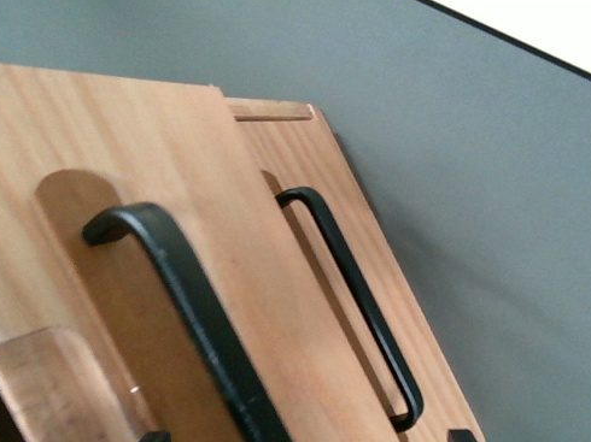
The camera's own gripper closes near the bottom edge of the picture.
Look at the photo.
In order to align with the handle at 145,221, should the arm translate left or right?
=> From what I can see, left.
